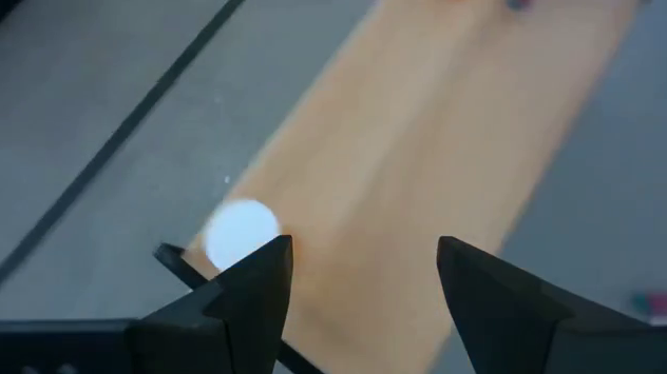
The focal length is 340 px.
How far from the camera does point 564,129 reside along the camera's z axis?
0.854ft

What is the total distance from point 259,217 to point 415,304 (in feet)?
0.409

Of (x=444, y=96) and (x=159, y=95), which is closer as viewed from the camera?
(x=444, y=96)

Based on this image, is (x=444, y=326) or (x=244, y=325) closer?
(x=244, y=325)

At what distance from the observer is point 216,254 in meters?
0.196

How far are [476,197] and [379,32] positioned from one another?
170 mm

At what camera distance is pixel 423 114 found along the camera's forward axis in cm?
27.9

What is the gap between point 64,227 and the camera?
143.0 centimetres

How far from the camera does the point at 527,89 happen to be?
27.4 cm

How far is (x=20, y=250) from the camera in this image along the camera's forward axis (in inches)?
56.05

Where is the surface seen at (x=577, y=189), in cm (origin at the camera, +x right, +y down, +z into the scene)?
(28.0, 0.2, 38.7)

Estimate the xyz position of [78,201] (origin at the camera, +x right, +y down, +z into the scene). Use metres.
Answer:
(-1.093, 0.063, 1.456)

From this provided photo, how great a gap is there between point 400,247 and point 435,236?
27 mm

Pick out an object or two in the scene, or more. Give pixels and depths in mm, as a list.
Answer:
- small white-capped bottle (241, 234): 198 mm

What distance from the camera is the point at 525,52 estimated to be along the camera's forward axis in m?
0.284

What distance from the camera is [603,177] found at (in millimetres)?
387

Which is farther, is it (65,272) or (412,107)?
(65,272)

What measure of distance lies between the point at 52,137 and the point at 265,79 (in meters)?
1.034
